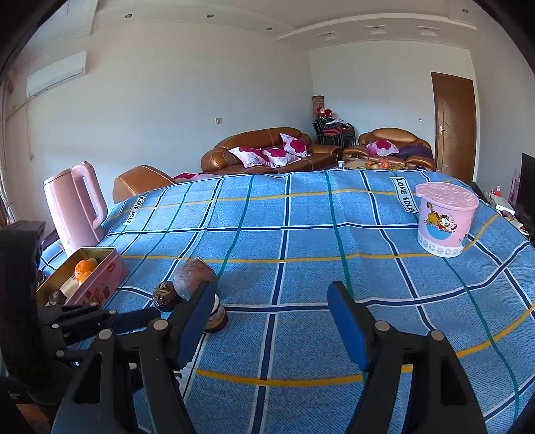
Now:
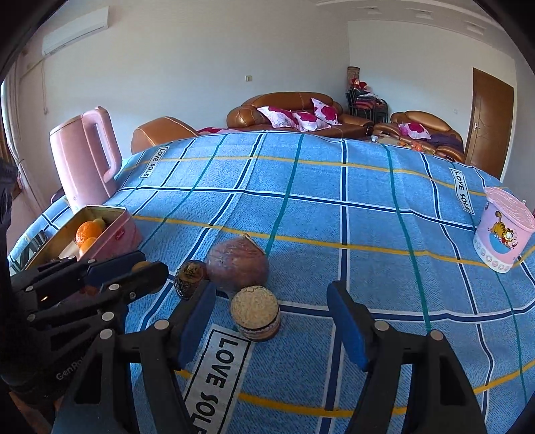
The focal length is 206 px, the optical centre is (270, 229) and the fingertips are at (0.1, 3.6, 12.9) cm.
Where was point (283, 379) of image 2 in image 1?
[228, 357]
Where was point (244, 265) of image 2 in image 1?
[195, 277]
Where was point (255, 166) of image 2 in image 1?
[215, 208]
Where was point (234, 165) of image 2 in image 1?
[199, 208]
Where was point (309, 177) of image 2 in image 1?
[258, 211]
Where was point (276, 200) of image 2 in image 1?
[231, 233]
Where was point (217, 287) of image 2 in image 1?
[181, 295]
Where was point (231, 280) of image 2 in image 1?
[187, 289]
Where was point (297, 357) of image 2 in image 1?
[238, 341]
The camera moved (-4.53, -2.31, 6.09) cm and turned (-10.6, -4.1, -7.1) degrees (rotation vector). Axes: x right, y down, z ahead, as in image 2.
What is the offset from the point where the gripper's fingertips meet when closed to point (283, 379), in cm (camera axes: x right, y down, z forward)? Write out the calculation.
In image 1: (228, 357)
Lens distortion: too large to triangulate
Depth: about 11.1 cm
Right of the camera: about 0.9 cm
Down from the camera: about 10.0 cm
From the fingertips = (right, down, depth) - fingertips = (0.9, 10.0, 11.1) - (0.1, 3.6, 12.9) = (0.8, 6.4, -1.8) cm
Is that point where the fingertips would close? no
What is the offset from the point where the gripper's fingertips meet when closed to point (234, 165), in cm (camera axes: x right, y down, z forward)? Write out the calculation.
In image 1: (199, 208)
Lens distortion: too large to triangulate
Depth: about 33.3 cm
Right of the camera: about -6.0 cm
Down from the camera: about -11.0 cm
From the fingertips = (right, down, depth) - fingertips = (-6.0, -11.0, 33.3) - (0.1, 3.6, 12.9) = (-6.1, -14.6, 20.4) cm
Is that point where the fingertips would close? no
